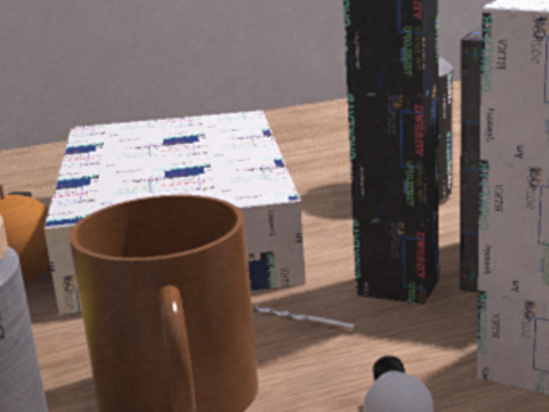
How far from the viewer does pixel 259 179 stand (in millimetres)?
640

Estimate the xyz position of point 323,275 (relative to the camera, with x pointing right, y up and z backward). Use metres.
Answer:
(0.033, -0.047, -0.632)

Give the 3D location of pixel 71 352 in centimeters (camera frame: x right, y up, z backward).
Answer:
(-11.8, -8.6, -56.2)

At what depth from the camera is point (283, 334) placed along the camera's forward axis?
1.839 feet

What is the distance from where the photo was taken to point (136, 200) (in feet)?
1.673

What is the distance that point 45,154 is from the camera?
0.929 m

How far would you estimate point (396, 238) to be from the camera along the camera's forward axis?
0.572 meters

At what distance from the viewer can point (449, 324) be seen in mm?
555

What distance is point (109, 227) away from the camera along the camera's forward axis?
0.505 meters

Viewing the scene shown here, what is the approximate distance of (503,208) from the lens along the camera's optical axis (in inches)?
17.85

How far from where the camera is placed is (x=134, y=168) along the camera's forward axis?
679mm
